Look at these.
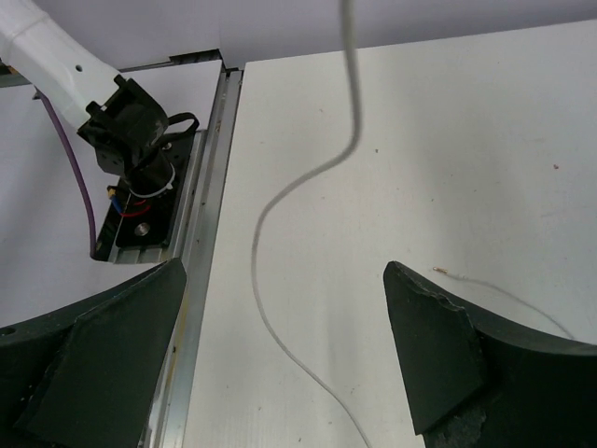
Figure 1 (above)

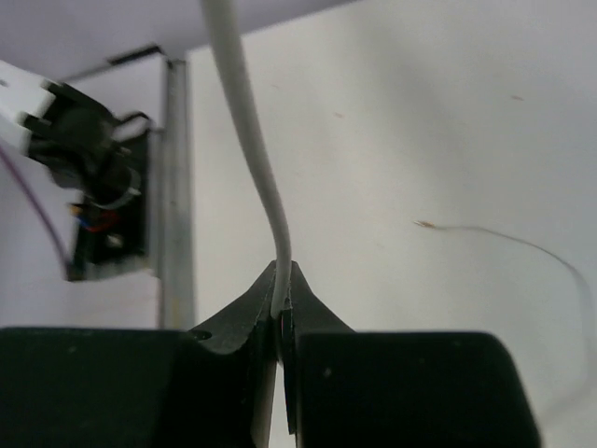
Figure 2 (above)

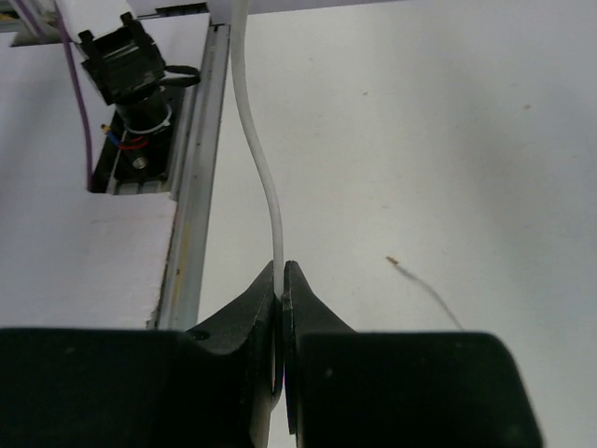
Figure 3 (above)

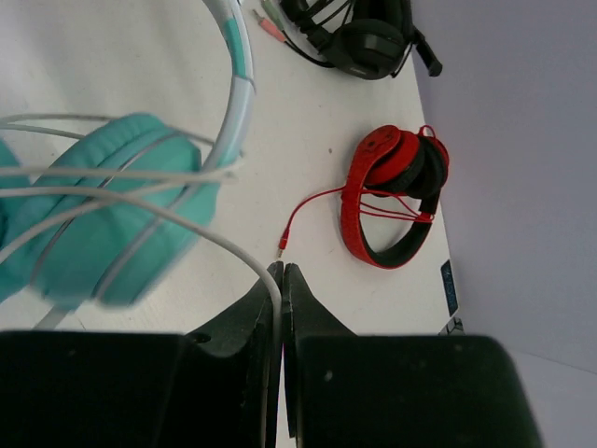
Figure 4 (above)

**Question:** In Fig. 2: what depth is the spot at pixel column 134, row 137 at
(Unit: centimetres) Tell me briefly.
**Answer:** Maybe 52.6 cm.

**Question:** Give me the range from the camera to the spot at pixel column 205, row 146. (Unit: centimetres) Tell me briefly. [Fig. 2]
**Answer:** Roughly 49.5 cm.

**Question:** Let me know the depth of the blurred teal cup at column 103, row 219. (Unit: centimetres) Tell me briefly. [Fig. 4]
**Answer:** 13.0 cm.

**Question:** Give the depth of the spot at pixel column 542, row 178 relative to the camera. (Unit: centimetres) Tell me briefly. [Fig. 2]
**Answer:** It's about 37.7 cm away.

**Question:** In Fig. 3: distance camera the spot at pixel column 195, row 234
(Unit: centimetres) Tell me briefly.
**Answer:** About 41.7 cm.

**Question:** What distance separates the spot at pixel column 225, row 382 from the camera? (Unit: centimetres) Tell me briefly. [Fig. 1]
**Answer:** Close to 35.2 cm.

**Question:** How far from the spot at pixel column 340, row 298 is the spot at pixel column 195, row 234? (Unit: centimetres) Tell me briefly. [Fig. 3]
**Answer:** Looks like 17.9 cm.

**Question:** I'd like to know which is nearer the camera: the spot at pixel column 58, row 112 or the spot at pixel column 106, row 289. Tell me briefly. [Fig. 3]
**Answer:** the spot at pixel column 106, row 289

